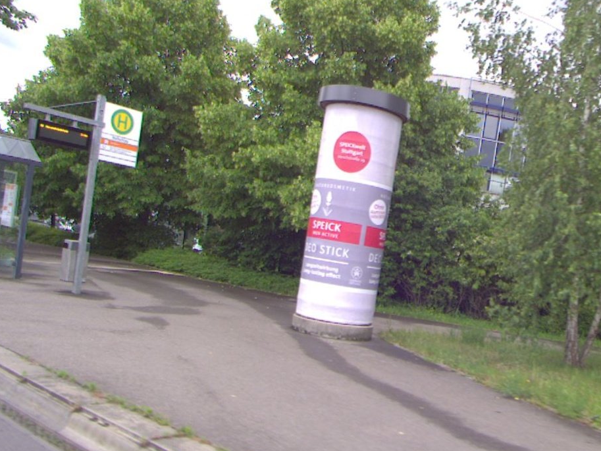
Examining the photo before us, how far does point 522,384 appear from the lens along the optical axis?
26.5ft

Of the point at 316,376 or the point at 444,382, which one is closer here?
the point at 316,376

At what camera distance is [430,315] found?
1861cm

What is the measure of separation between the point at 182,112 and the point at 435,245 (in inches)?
453

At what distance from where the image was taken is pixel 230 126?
72.5 ft

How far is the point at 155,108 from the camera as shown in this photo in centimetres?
2613

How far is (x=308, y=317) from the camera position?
11296 mm

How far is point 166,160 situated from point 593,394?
21299mm

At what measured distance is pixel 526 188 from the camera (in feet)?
33.6

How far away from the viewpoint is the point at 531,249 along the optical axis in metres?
9.68

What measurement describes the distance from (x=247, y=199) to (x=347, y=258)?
10.4 meters

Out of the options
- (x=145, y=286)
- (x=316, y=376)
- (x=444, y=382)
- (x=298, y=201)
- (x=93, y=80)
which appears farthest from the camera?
(x=93, y=80)

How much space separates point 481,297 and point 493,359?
9045 millimetres

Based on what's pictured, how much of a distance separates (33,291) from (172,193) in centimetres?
1448

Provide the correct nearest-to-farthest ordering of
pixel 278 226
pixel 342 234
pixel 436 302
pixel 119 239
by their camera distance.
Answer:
pixel 342 234 → pixel 436 302 → pixel 278 226 → pixel 119 239

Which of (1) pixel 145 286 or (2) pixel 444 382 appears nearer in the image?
(2) pixel 444 382

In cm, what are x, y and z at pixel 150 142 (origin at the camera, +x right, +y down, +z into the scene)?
(-567, -305, 2709)

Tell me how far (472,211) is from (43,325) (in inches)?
600

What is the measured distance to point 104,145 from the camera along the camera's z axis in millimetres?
12549

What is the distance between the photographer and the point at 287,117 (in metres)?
20.3

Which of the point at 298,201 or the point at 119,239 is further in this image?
the point at 119,239

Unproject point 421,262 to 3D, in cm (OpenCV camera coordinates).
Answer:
(373, 109, 1979)

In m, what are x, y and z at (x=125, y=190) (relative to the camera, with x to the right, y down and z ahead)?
(-6.24, -1.17, 25.39)
